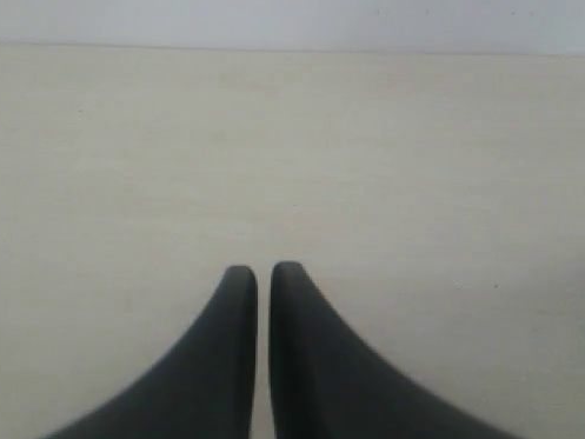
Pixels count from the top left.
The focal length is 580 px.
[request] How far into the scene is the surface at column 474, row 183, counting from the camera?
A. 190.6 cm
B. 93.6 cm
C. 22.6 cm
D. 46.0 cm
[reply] D
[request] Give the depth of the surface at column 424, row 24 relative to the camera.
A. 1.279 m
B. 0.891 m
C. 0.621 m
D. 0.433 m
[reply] C
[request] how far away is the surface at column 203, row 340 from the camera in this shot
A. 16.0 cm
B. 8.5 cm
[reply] B
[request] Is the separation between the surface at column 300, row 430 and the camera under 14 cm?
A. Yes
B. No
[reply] A
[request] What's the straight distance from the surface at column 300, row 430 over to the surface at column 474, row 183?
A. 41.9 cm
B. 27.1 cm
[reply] A
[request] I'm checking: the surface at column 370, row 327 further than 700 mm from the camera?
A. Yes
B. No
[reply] B
